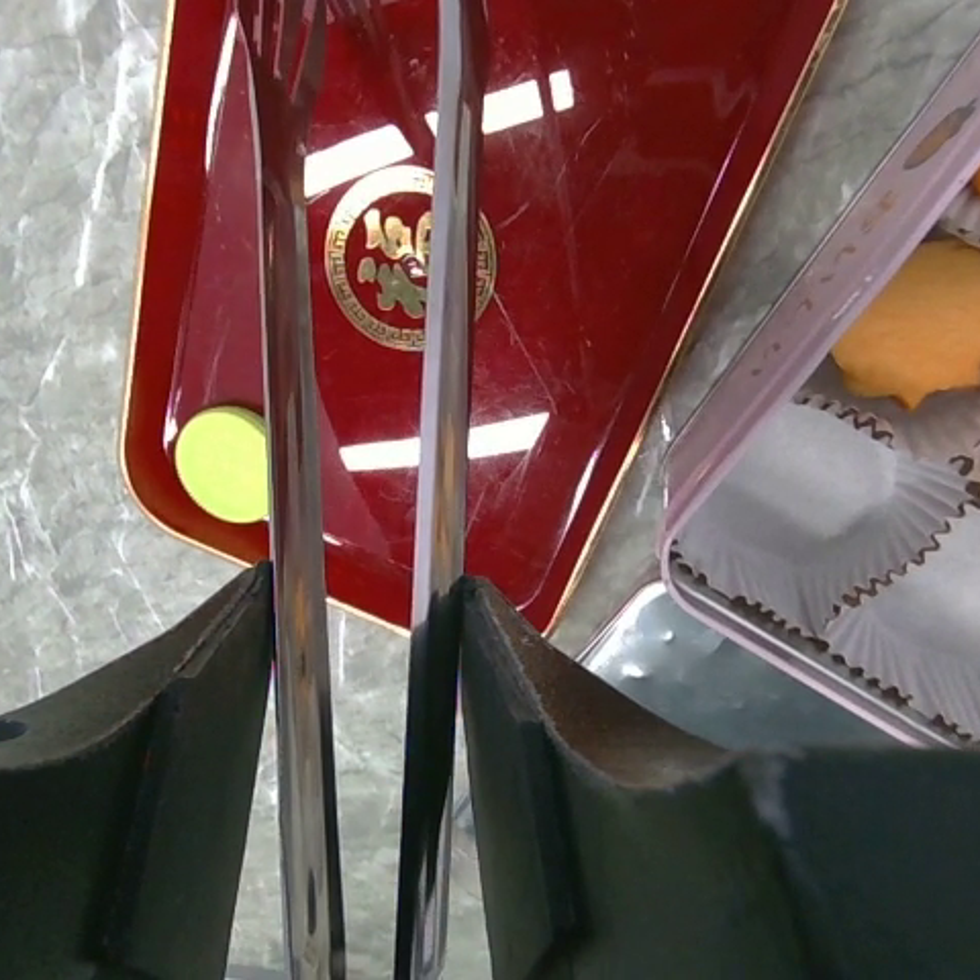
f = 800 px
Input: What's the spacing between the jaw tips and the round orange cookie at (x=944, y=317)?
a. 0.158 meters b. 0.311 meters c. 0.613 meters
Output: a.
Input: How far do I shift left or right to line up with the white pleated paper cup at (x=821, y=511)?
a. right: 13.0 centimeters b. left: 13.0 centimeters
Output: a.
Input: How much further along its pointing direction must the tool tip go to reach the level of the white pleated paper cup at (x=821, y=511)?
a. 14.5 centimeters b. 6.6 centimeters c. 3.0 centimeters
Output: b.
